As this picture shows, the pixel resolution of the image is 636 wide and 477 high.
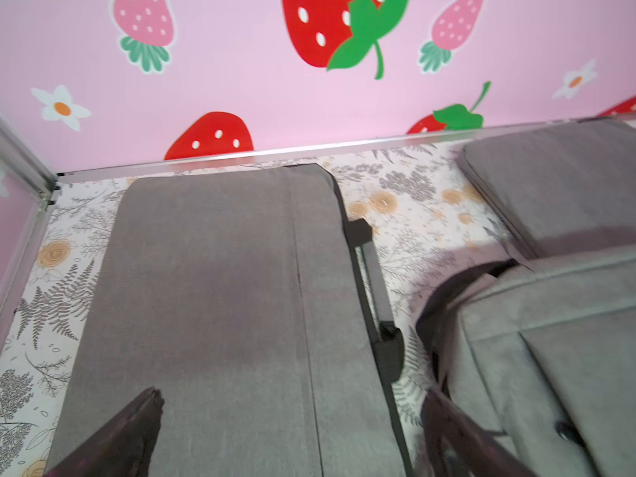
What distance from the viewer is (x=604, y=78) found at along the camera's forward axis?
506 mm

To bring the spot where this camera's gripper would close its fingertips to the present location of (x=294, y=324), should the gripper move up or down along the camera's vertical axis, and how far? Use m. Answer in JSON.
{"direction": "down", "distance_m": 0.027}

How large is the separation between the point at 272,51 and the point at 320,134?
0.14 metres

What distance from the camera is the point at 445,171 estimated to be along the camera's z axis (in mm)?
436

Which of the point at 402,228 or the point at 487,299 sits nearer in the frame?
the point at 487,299

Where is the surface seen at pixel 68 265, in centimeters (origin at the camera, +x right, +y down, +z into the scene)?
(-32.5, 3.3, 31.9)

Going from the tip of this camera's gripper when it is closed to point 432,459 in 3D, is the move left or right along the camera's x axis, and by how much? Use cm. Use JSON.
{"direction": "right", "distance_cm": 4.5}

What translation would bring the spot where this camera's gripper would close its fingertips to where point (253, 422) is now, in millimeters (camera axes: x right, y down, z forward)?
(-46, 91, 121)

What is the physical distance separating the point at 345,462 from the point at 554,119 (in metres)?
0.66

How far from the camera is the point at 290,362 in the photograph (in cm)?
23.9

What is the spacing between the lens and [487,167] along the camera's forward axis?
40.7 cm

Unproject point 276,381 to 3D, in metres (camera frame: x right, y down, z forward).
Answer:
(-0.037, 0.118, 0.231)

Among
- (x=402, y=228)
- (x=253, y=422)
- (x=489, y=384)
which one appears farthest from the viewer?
(x=402, y=228)

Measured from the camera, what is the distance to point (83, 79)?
0.936 ft

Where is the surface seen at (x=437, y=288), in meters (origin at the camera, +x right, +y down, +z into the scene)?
(0.136, 0.054, 0.318)

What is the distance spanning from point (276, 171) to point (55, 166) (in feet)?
1.03

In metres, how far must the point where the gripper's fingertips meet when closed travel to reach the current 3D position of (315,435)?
0.15

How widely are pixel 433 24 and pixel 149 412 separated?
0.46 meters

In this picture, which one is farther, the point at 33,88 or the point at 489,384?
the point at 33,88

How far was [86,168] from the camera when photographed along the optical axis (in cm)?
36.6

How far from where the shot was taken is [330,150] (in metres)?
0.45

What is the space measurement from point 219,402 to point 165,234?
19.6 centimetres

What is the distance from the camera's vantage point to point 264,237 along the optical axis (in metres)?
0.31

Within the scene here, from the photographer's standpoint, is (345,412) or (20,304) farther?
(20,304)

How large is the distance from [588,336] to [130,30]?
50.5cm

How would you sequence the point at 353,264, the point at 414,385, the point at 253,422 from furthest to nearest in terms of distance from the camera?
the point at 353,264 > the point at 414,385 > the point at 253,422

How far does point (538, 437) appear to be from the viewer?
0.22m
